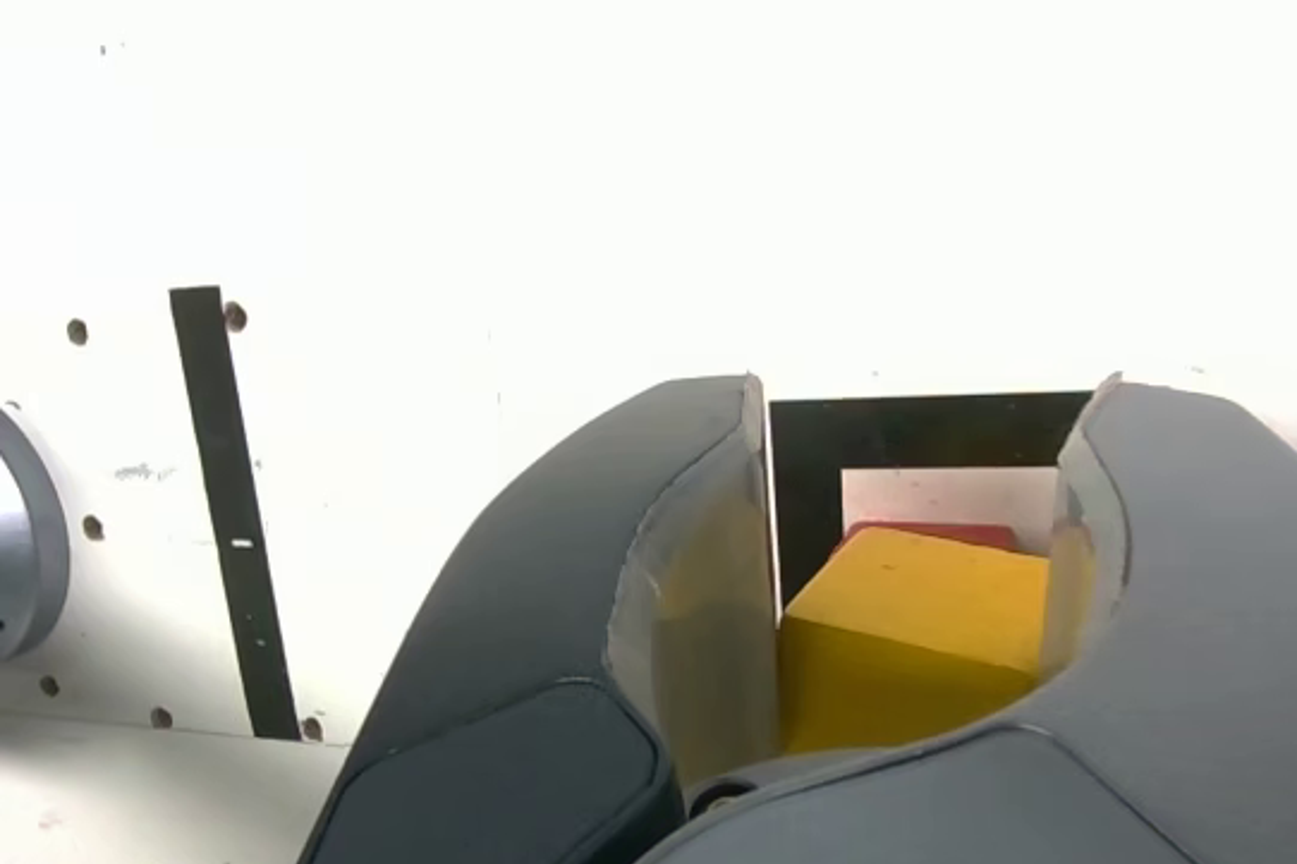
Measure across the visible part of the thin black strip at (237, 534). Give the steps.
Real size ≈ 14.9 cm
Edge pixels: (194, 289), (274, 739)
Size in pixels = √((274 − 194)² + (739 − 289)²) = 457 px
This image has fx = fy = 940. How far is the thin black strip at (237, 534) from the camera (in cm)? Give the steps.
Depth = focal length × real size / size in pixels = 940 × 14.9 / 457 = 30.6 cm
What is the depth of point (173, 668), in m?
0.319
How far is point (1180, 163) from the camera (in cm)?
20.7
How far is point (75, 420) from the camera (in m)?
0.309
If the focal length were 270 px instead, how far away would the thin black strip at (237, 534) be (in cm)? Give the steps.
Depth = focal length × real size / size in pixels = 270 × 14.9 / 457 = 8.8 cm
